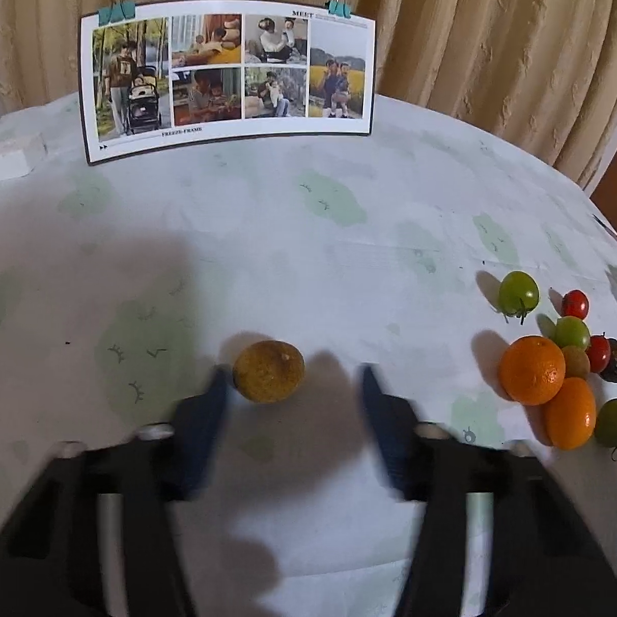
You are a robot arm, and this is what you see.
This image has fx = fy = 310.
Which direction should the photo collage card at (180, 73) be pushed, away from the camera or toward the camera, so it ends up the same distance from the lens as the brown fruit at (268, 369)?
toward the camera

If this were one lens of a stereo pair, which would show the smaller disparity between left and right images: the photo collage card at (180, 73) or the brown fruit at (268, 369)?
the photo collage card

If the image were displayed upside down on a monitor, which of the brown fruit at (268, 369) or the photo collage card at (180, 73) would a viewer see further up the screen?
the brown fruit

